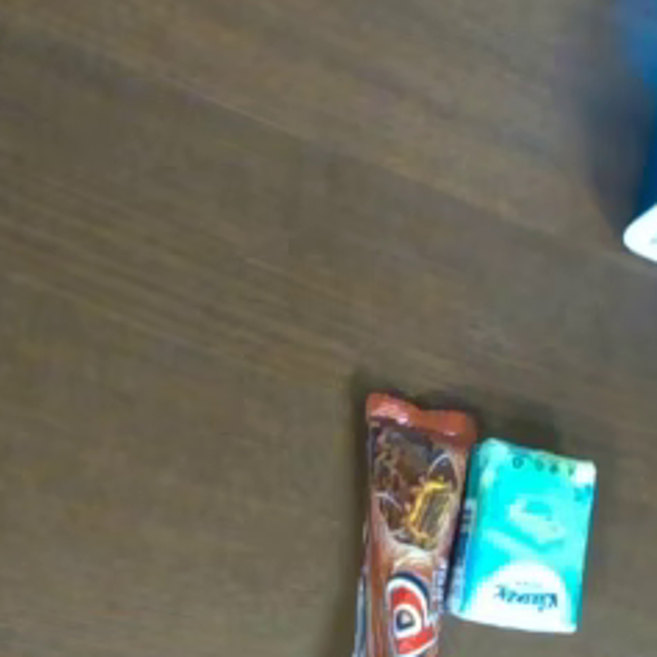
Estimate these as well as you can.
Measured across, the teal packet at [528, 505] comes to 51 mm.
